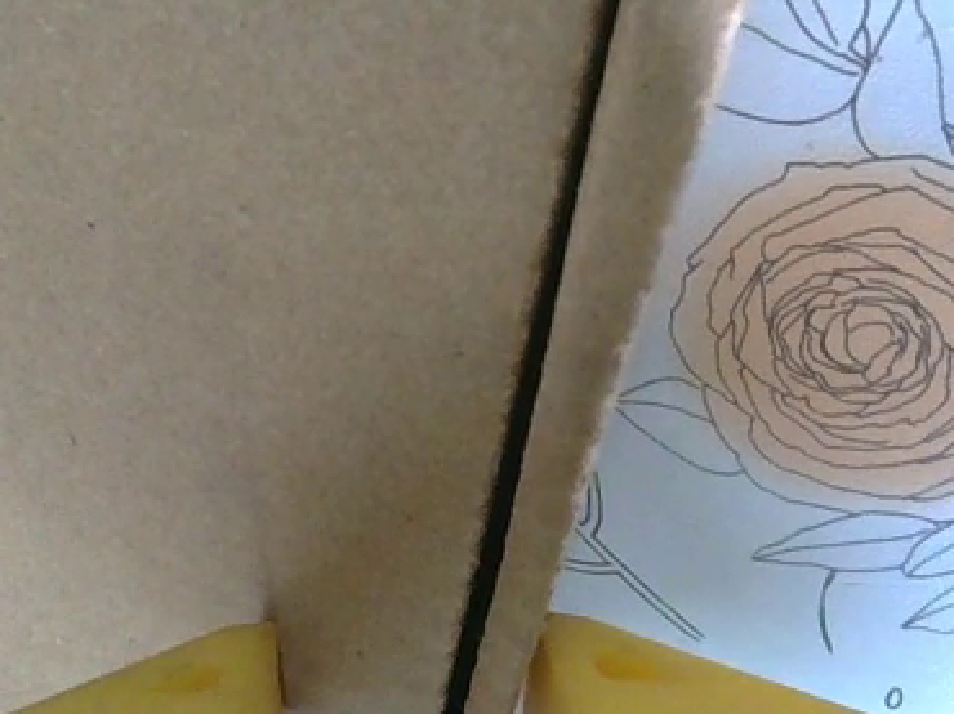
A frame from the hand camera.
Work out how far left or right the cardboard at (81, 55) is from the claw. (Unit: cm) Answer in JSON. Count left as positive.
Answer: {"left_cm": 2.7}
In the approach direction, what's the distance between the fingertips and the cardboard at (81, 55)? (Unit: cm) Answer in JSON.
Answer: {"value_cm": 1.4}
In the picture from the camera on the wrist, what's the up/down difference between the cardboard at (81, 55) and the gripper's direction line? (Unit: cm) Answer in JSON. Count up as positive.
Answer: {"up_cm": 5.4}
